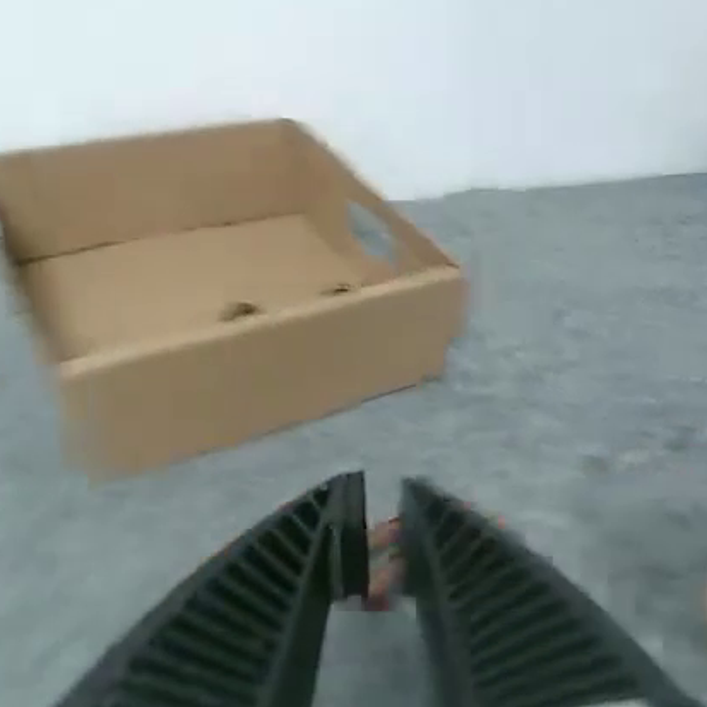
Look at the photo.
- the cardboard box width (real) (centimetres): 20.1
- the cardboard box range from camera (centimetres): 33.2
